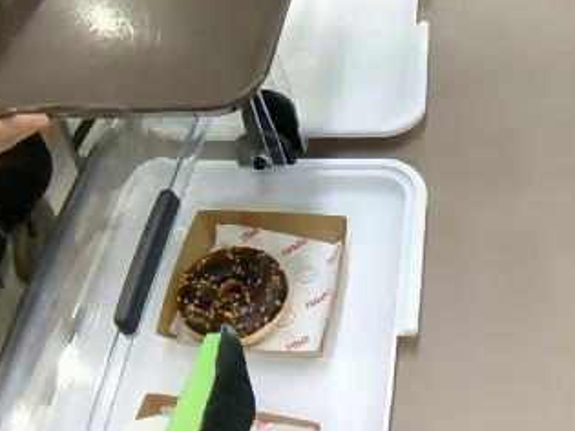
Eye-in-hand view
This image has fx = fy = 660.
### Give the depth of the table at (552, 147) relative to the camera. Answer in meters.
0.613

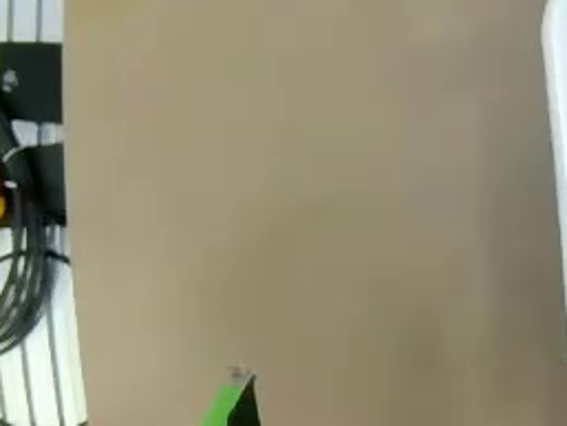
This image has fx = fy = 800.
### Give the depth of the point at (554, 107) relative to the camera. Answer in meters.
0.310

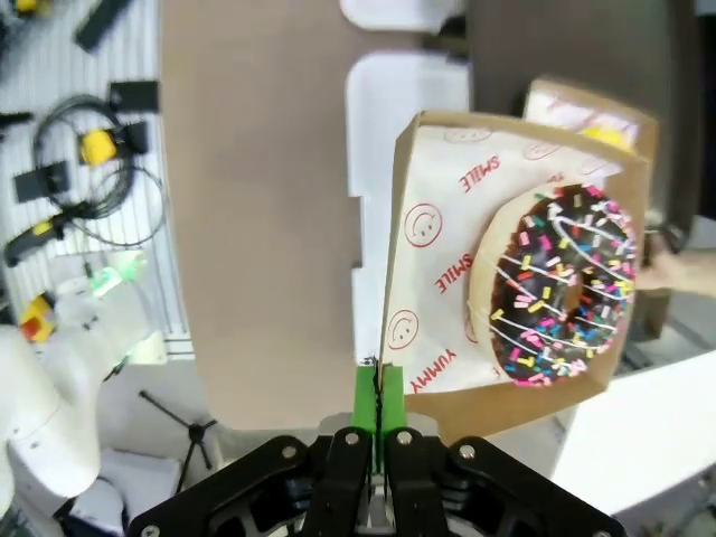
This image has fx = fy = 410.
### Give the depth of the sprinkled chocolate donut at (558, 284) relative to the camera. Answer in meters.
0.140

